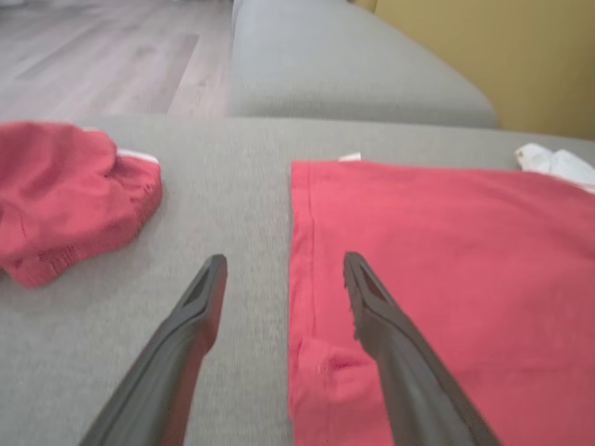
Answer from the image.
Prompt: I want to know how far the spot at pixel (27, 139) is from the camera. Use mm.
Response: About 173 mm

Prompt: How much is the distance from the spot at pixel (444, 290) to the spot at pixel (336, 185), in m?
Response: About 0.122 m

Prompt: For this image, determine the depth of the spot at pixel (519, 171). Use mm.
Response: About 294 mm

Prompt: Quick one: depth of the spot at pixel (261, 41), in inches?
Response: About 29.3 in

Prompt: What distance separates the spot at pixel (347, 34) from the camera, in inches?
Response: About 32.5 in

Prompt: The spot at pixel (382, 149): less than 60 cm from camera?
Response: Yes

